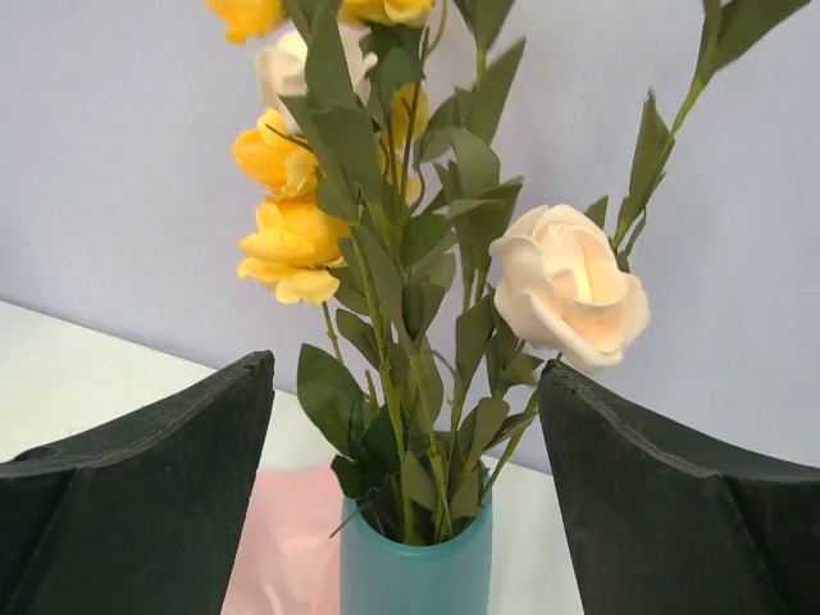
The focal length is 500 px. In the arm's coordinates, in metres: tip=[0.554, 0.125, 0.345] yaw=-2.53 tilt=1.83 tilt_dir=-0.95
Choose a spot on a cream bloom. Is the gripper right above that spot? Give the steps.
Cream bloom: pixel (565, 297)
Going straight down, the gripper lands at: (394, 564)
Offset right in the picture ≈ 0.049 m
Offset up in the picture ≈ 0.016 m
Picture right, in the arm's axes = (cos(yaw), sin(yaw)) = (cos(-2.53), sin(-2.53)) = (-0.819, -0.574)
Picture up, in the arm's axes = (-sin(yaw), cos(yaw)) = (0.574, -0.819)
Move = offset right * picture right + offset up * picture up = 0.049 * (-0.819, -0.574) + 0.016 * (0.574, -0.819) = (-0.031, -0.041) m
Goal = tip + move = (0.554, 0.125) + (-0.031, -0.041) = (0.523, 0.084) m
Length of the move = sqrt((-0.031)^2 + (-0.041)^2) = 0.051 m
Lined up (within 0.02 m)? 0.051 >= 0.02, so no
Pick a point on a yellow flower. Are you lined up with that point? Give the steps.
Yellow flower: pixel (291, 249)
Going straight down, the gripper lands at: (394, 564)
Offset right in the picture ≈ -0.050 m
Offset up in the picture ≈ 0.082 m
Picture right, in the arm's axes = (cos(yaw), sin(yaw)) = (cos(-2.53), sin(-2.53)) = (-0.819, -0.574)
Picture up, in the arm's axes = (-sin(yaw), cos(yaw)) = (0.574, -0.819)
Move = offset right * picture right + offset up * picture up = -0.050 * (-0.819, -0.574) + 0.082 * (0.574, -0.819) = (0.088, -0.038) m
Goal = tip + move = (0.554, 0.125) + (0.088, -0.038) = (0.642, 0.087) m
Length of the move = sqrt(0.088^2 + (-0.038)^2) = 0.096 m
Lined up (within 0.02 m)? 0.096 >= 0.02, so no
